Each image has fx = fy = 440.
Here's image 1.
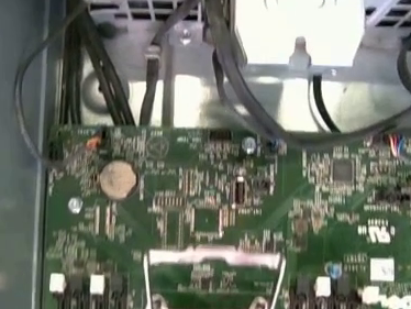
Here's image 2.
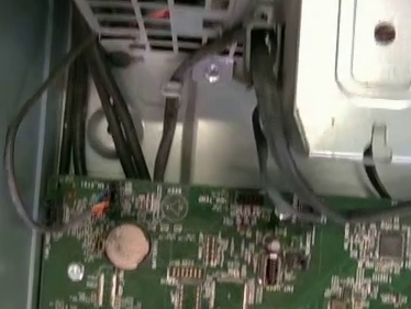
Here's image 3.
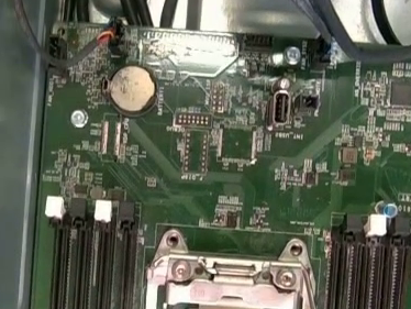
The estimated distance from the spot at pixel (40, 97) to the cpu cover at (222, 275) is 114 mm.
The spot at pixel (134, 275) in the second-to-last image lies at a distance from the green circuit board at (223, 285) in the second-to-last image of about 42 mm.
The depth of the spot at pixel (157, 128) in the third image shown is 199 mm.
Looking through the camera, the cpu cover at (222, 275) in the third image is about 188 mm away.
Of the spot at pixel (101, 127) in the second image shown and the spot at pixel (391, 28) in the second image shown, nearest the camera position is the spot at pixel (391, 28) in the second image shown.
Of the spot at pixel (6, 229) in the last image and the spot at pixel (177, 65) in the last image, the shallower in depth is the spot at pixel (6, 229) in the last image.
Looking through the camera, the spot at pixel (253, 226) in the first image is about 237 mm away.
